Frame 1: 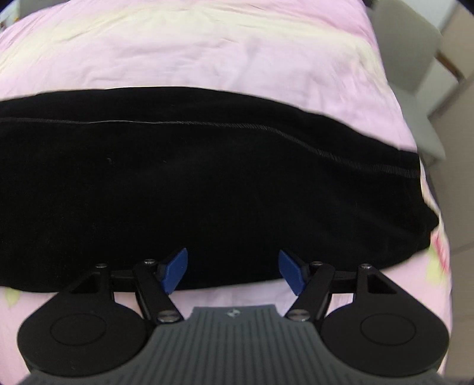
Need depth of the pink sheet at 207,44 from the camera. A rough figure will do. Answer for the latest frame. about 318 millimetres
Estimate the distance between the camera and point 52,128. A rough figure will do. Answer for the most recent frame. about 189 millimetres
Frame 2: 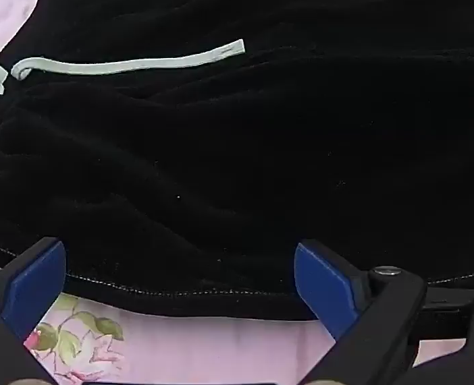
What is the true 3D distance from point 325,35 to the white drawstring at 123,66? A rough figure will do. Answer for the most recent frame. about 200 millimetres
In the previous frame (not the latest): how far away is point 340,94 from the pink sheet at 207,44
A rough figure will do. about 244 millimetres
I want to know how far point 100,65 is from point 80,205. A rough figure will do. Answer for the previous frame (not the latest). about 271 millimetres
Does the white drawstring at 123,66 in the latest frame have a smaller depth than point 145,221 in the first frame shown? no
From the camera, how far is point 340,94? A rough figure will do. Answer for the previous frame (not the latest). about 306 millimetres
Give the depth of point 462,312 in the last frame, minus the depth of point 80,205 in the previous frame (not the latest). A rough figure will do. -77 millimetres
